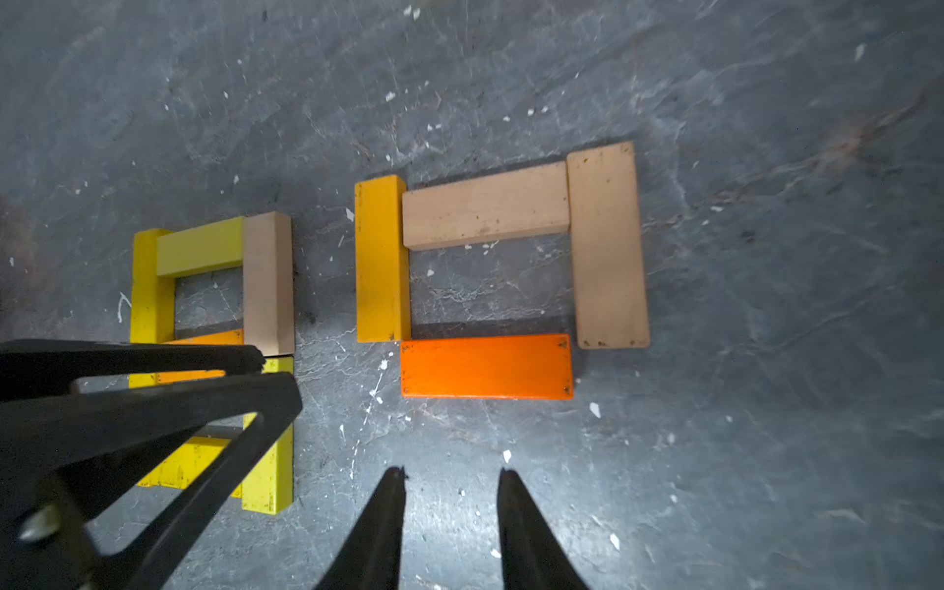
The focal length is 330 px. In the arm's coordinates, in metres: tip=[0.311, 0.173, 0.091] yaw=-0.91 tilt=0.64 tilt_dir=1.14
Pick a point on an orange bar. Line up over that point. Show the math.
Orange bar: pixel (506, 367)
Spot straight below the gripper: (509, 413)
Gap right in the image: about 0.001 m
Gap up in the image: about 0.024 m
Image right, in the arm's axes = (cos(yaw), sin(yaw)) = (cos(-0.91), sin(-0.91)) = (0.614, -0.790)
Image up, in the arm's axes = (-sin(yaw), cos(yaw)) = (0.790, 0.614)
Move = gap right * image right + gap up * image up = 0.001 * (0.614, -0.790) + 0.024 * (0.790, 0.614) = (0.020, 0.014) m
Target = tip + move = (0.311, 0.173) + (0.020, 0.014) = (0.331, 0.187) m
Length of the move = sqrt(0.020^2 + 0.014^2) = 0.024 m
Lined up before moving (within 0.02 m)? 0.024 >= 0.02, so no
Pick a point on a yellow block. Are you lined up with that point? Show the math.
Yellow block: pixel (378, 195)
Spot straight below the gripper: (509, 413)
Gap right in the image: about -0.074 m
Gap up in the image: about 0.115 m
Image right, in the arm's axes = (cos(yaw), sin(yaw)) = (cos(-0.91), sin(-0.91)) = (0.614, -0.790)
Image up, in the arm's axes = (-sin(yaw), cos(yaw)) = (0.790, 0.614)
Move = gap right * image right + gap up * image up = -0.074 * (0.614, -0.790) + 0.115 * (0.790, 0.614) = (0.045, 0.129) m
Target = tip + move = (0.311, 0.173) + (0.045, 0.129) = (0.356, 0.302) m
Length of the move = sqrt(0.045^2 + 0.129^2) = 0.137 m
Lined up (within 0.02 m)? 0.137 >= 0.02, so no
